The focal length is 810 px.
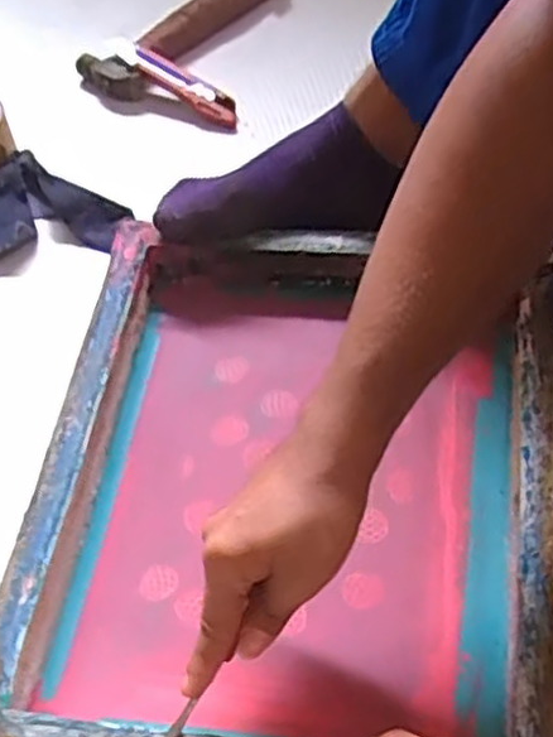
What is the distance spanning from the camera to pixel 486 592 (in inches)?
20.62

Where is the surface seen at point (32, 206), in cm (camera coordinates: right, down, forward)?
(-21.6, -13.6, 76.6)

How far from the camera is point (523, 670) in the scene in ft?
1.47

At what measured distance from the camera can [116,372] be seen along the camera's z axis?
2.047ft

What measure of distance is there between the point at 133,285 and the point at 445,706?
0.40 metres

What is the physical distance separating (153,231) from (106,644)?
34.8cm

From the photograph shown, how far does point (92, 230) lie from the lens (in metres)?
0.74

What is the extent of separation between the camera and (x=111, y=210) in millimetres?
745

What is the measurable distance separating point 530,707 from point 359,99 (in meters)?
0.45

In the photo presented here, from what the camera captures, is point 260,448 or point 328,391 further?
point 260,448

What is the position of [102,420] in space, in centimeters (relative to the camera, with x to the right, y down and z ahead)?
(-12.7, 4.1, 59.6)

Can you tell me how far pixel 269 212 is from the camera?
683mm

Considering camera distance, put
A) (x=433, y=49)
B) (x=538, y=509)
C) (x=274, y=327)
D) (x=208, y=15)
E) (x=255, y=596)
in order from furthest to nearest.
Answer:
(x=208, y=15) > (x=274, y=327) > (x=433, y=49) > (x=538, y=509) > (x=255, y=596)

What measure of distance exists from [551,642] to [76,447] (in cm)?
34.3

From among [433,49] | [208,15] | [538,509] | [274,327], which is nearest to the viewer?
[538,509]

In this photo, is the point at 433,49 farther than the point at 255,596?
Yes

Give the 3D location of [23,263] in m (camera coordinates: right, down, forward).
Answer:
(-0.219, -0.085, 0.738)

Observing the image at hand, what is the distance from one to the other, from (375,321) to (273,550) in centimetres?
12.8

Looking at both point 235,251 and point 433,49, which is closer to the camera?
point 433,49

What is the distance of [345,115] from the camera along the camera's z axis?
0.68 m

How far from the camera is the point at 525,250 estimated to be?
17.35 inches

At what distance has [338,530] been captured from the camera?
16.45 inches

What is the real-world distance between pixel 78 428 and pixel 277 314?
0.19 metres
